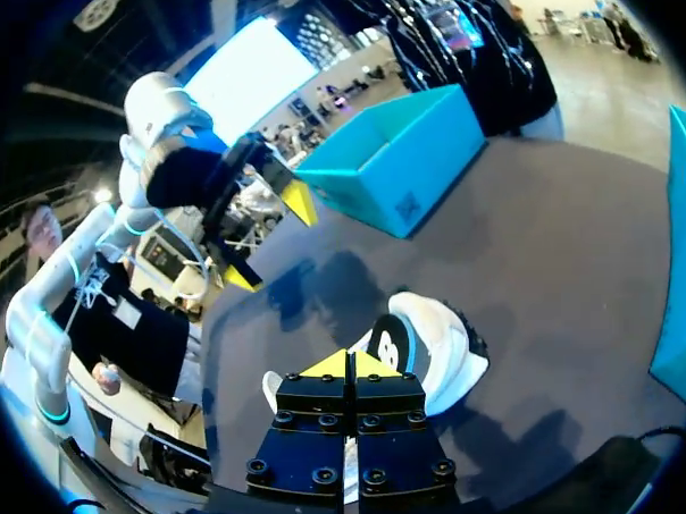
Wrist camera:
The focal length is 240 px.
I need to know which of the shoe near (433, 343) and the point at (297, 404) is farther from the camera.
the shoe near (433, 343)
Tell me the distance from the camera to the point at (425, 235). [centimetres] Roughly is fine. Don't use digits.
thirty-six centimetres
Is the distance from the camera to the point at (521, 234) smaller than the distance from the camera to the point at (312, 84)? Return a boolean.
true
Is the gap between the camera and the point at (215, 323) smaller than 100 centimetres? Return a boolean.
true
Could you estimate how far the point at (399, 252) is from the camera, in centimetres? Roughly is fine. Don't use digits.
thirty-eight centimetres
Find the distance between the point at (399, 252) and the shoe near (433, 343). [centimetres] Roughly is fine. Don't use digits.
twenty-four centimetres
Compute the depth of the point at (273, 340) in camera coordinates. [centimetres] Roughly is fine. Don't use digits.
forty-five centimetres
